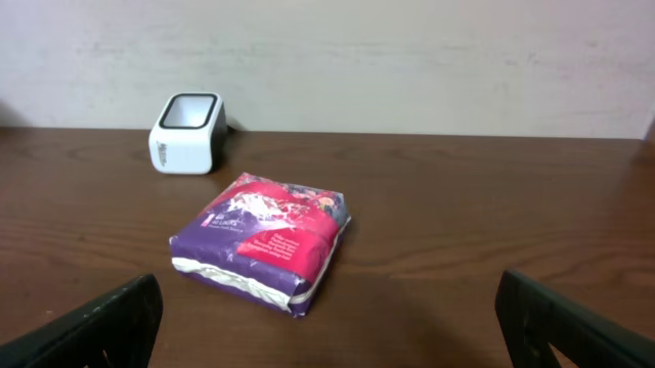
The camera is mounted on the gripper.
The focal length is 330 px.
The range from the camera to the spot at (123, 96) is 59.1 cm.
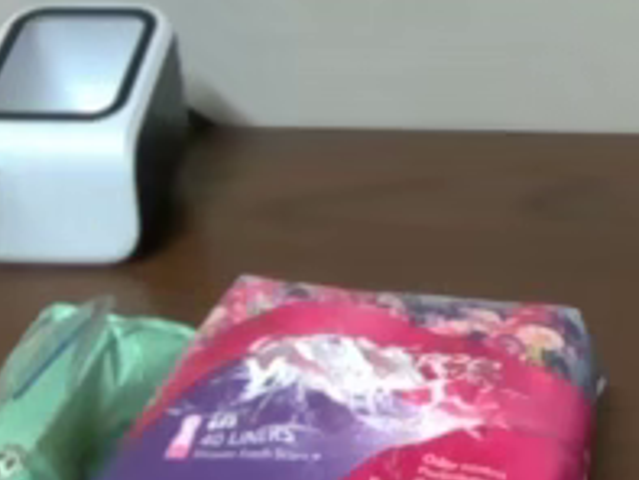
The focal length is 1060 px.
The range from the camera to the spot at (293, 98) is 61.9 cm.
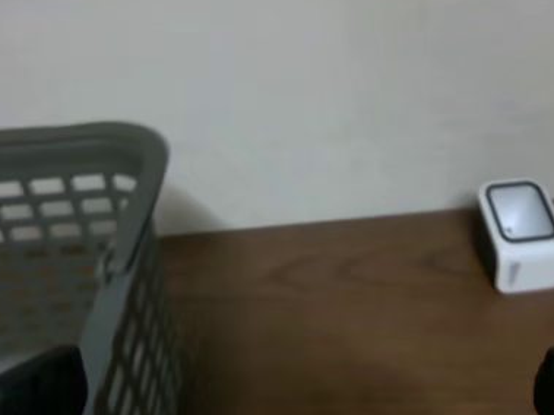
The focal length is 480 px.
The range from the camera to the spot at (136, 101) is 58.1 cm.
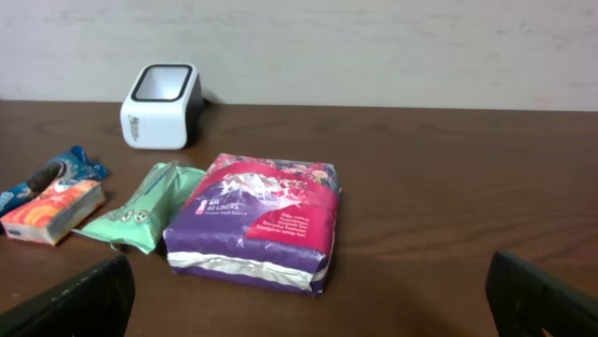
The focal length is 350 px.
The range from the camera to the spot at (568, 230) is 33.9 cm.
